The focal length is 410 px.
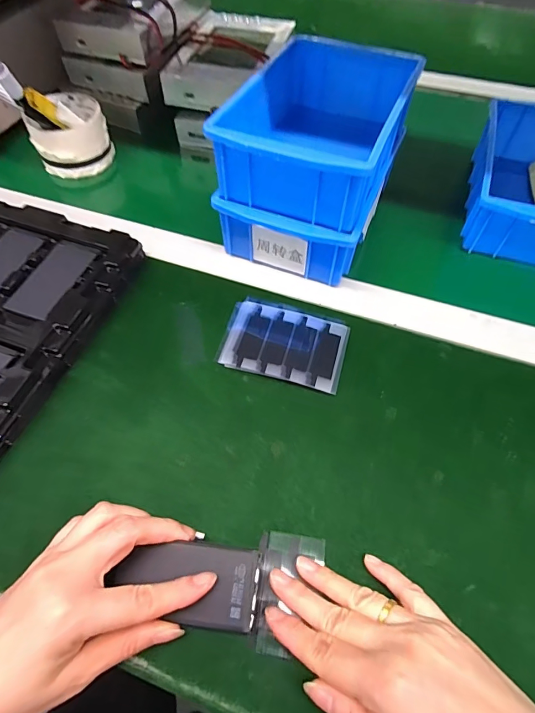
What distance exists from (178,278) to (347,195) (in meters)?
0.178

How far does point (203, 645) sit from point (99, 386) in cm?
19.9

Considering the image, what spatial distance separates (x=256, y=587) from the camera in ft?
0.806

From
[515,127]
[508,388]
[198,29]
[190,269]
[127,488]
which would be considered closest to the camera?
[127,488]

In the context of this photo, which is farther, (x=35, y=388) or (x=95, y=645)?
(x=35, y=388)

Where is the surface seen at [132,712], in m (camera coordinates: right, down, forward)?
(-0.131, 0.344, 0.389)

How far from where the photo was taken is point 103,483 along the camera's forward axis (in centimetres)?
28.6

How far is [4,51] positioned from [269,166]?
0.415 meters

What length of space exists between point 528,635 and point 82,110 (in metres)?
0.661

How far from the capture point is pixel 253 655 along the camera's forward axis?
237 mm

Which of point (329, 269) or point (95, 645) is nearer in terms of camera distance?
point (95, 645)

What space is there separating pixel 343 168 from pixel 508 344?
21.2cm

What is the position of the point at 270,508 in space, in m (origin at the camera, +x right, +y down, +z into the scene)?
(0.002, 0.105, 0.281)

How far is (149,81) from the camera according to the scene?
1.678 feet

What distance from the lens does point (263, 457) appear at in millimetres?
302

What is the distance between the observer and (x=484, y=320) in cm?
37.4

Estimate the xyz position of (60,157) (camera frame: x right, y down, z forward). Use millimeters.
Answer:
(-238, -229, 468)

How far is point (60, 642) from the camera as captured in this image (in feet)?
0.646

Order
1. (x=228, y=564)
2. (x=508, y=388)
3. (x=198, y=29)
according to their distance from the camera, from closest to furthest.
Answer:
(x=228, y=564) → (x=508, y=388) → (x=198, y=29)

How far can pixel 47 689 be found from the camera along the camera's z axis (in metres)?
0.198

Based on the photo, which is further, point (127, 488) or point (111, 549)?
point (127, 488)

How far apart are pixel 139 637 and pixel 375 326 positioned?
0.288 metres

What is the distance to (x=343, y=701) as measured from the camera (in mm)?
202
